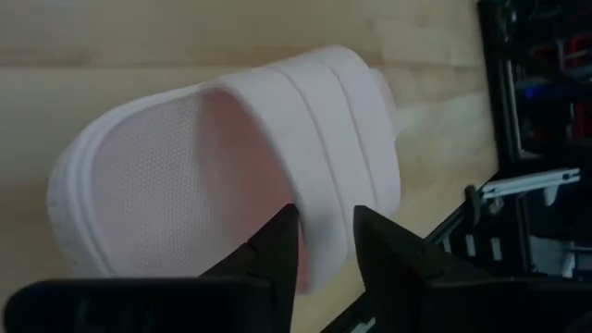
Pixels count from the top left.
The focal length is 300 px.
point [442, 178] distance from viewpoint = 38.5 centimeters
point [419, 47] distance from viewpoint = 36.1 centimeters
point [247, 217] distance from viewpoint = 13.4 centimeters
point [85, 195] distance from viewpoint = 9.6 centimeters
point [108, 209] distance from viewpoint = 10.2 centimeters
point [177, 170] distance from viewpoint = 11.7 centimeters
